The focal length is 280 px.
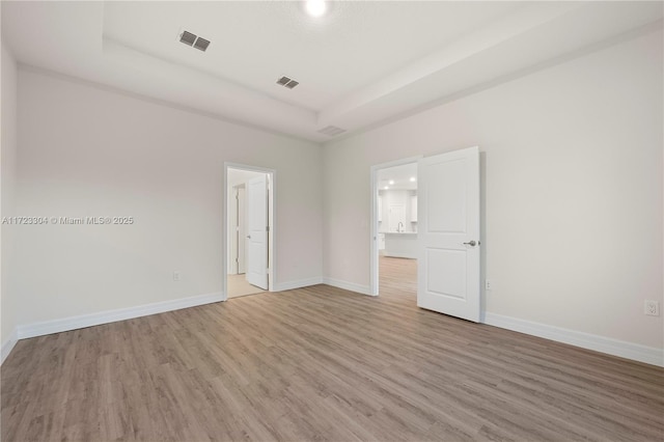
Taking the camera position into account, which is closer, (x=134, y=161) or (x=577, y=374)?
(x=577, y=374)

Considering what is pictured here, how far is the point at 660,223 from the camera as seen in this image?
2375 mm

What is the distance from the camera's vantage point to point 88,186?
3357mm

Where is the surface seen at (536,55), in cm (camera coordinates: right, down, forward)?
(209, -168, 281)

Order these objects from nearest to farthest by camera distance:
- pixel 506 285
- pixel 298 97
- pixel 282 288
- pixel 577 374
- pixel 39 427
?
pixel 39 427, pixel 577 374, pixel 506 285, pixel 298 97, pixel 282 288

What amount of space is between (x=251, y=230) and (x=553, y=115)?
16.6ft

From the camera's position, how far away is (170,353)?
8.61 feet

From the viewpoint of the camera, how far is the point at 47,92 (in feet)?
10.3

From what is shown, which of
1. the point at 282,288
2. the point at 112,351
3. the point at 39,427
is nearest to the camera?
the point at 39,427

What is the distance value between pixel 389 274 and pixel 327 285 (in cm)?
192

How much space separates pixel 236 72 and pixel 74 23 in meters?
1.51

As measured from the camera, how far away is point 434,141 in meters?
3.94

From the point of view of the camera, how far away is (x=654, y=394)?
197 centimetres

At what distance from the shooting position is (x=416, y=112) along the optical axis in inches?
163

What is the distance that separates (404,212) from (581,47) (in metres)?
9.13

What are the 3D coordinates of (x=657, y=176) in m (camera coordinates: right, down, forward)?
(2.81, -0.38, 2.38)

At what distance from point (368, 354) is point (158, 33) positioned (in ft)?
12.4

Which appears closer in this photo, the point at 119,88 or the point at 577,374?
the point at 577,374

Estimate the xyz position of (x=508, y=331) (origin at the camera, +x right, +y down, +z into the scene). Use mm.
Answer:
(2014, 1258, 3141)

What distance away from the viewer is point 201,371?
2295 millimetres

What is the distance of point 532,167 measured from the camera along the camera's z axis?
3057 mm

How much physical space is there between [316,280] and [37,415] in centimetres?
424

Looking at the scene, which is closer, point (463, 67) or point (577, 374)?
point (577, 374)
